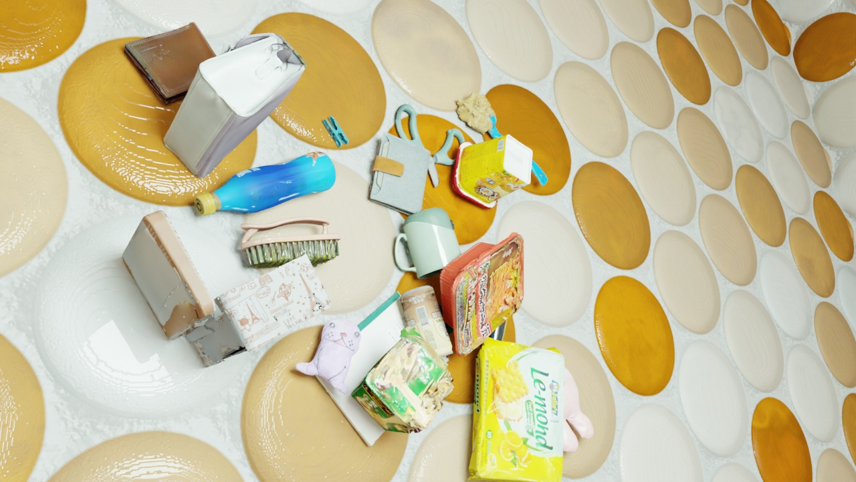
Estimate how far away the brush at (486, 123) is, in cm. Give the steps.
Edge pixels: (471, 94), (543, 186)
Physical size across the view ≈ 24.1 cm
Apparent size = sqrt((543 - 471)^2 + (186 - 94)^2) = 117 px
Focal length ≈ 610 px
Depth = focal length * physical size / apparent size = 610 * 24.1 / 117 = 125.6 cm
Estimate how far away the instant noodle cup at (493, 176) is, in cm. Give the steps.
Edge pixels: (453, 172), (532, 172)
Physical size across the view ≈ 14.9 cm
Apparent size = 532 - 453 = 79 px
Depth = focal length * physical size / apparent size = 610 * 14.9 / 79 = 115.1 cm
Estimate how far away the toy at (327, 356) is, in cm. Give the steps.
Edge pixels: (349, 321), (322, 378)
Physical size across the view ≈ 9.4 cm
Apparent size = sqrt((349 - 322)^2 + (378 - 321)^2) = 63 px
Depth = focal length * physical size / apparent size = 610 * 9.4 / 63 = 91.0 cm
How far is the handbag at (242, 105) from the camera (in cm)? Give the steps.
Edge pixels: (171, 151), (286, 40)
Physical size across the view ≈ 22.2 cm
Apparent size = sqrt((286 - 171)^2 + (151 - 40)^2) = 160 px
Depth = focal length * physical size / apparent size = 610 * 22.2 / 160 = 84.6 cm
